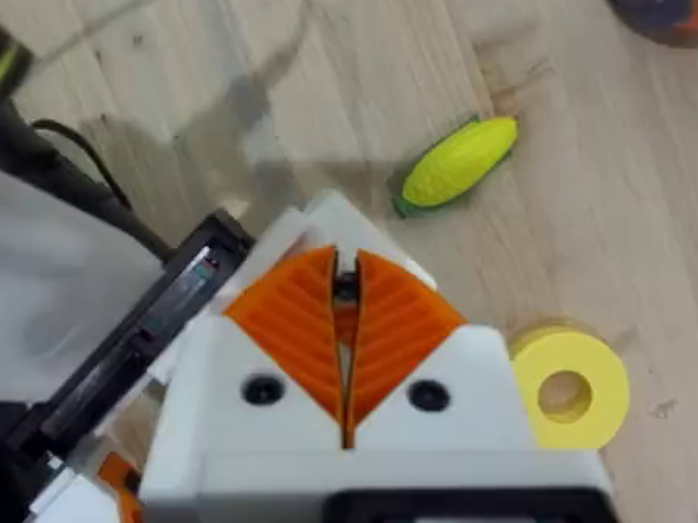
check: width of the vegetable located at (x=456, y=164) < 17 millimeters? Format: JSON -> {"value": false}
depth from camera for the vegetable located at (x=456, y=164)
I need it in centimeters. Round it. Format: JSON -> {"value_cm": 34}
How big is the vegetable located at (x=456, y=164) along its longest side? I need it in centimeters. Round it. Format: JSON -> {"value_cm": 9}
